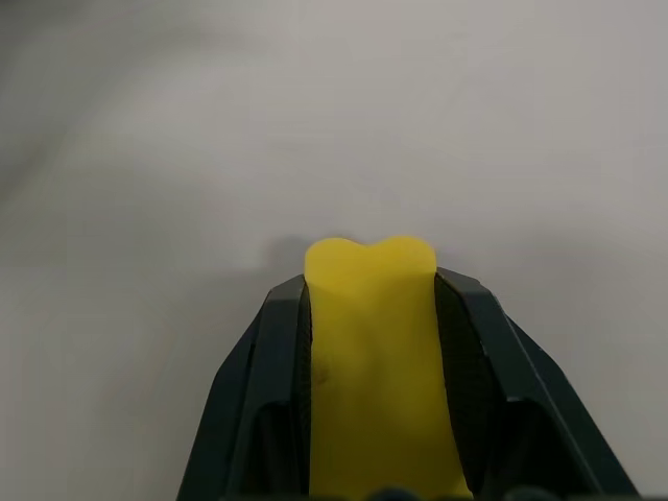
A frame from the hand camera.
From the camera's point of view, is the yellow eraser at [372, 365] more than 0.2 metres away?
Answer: no
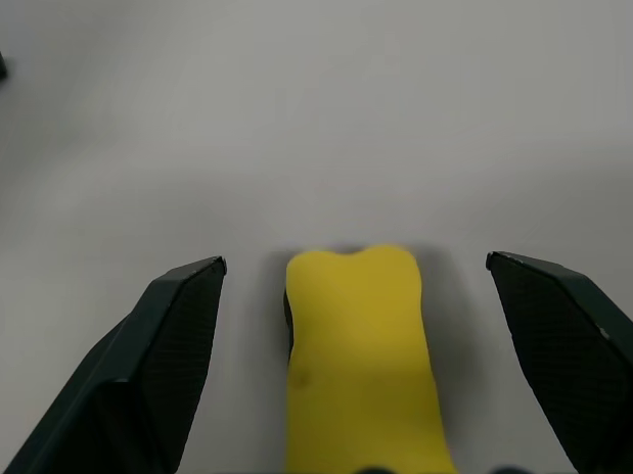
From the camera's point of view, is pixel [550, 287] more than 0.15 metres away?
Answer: no
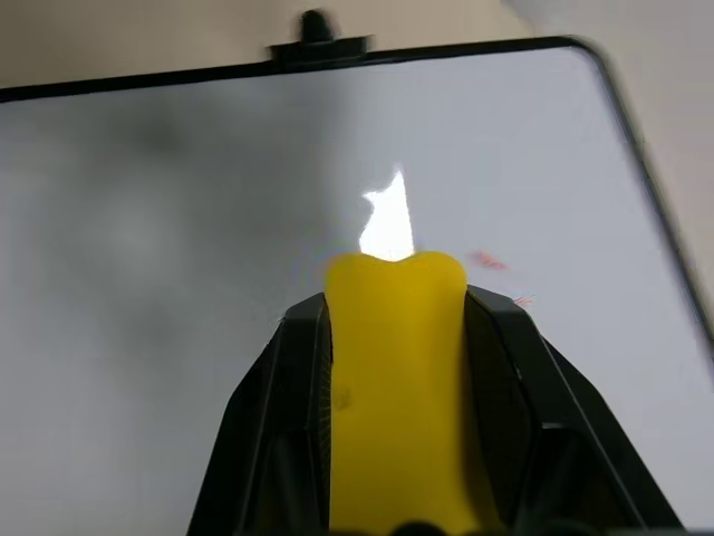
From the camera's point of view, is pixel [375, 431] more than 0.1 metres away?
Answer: no
